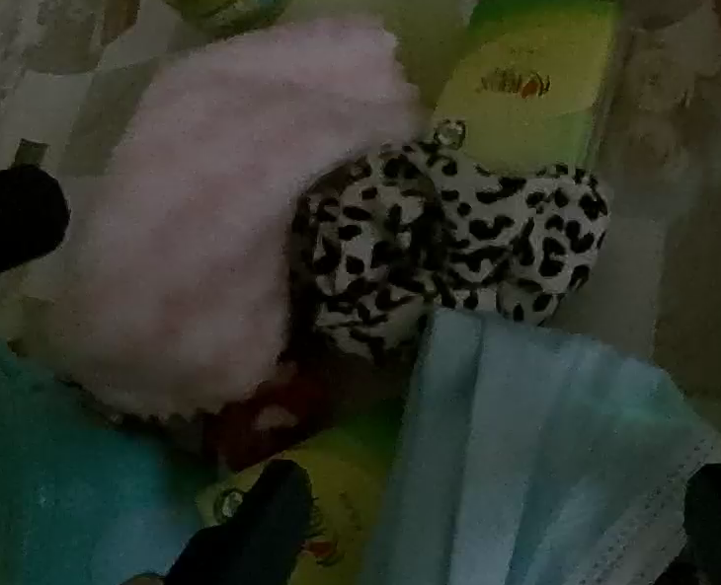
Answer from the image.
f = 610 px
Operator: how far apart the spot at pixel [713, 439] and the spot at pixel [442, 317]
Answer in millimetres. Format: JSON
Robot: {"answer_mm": 72}
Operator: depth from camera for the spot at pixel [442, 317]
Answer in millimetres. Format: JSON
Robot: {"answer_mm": 134}
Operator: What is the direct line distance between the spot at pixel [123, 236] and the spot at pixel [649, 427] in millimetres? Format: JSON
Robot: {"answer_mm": 127}
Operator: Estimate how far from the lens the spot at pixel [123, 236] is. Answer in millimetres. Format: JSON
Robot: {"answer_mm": 134}
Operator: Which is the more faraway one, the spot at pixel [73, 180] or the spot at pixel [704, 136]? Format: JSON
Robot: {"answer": "spot at pixel [73, 180]"}
